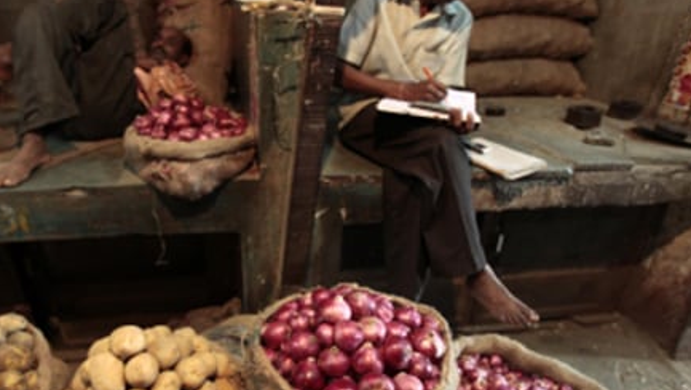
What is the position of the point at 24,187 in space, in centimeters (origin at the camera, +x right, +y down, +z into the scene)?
(-140, -3, 183)

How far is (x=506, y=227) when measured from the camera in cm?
304

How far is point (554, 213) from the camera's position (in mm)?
3118

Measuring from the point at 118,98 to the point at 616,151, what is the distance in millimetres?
2776

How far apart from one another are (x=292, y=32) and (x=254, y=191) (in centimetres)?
71

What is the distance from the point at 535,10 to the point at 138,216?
3.38 meters

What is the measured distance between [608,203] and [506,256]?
0.73 m

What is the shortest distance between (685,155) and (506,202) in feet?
3.66

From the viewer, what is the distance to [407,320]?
161 cm

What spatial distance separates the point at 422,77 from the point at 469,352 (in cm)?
146

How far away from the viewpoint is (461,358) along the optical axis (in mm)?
2197

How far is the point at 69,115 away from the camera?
2.14m

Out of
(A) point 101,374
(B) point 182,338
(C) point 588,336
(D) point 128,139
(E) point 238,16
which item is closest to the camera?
(A) point 101,374

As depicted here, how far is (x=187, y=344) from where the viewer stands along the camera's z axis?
5.39 feet

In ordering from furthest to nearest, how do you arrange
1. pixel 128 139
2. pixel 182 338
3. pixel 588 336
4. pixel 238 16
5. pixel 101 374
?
pixel 588 336 > pixel 238 16 > pixel 128 139 > pixel 182 338 > pixel 101 374

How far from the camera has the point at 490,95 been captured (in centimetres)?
374

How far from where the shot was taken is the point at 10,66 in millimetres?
2243

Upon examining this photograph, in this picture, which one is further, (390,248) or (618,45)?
(618,45)

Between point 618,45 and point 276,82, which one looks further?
point 618,45

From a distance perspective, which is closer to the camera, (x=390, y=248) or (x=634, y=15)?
(x=390, y=248)

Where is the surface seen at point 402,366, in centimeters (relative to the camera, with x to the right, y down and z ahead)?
(17, 53, 143)

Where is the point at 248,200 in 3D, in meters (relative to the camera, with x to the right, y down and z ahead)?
(-0.46, 0.03, 2.07)

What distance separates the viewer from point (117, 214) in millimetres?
1959
